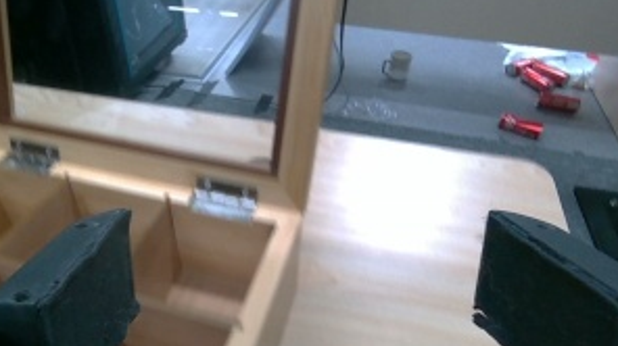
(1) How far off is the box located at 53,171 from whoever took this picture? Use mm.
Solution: 289 millimeters
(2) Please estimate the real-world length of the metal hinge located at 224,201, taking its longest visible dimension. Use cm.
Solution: 3.9 centimeters
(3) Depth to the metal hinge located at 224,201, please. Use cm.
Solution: 27.0 centimeters
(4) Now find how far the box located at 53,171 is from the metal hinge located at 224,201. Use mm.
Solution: 115 millimeters
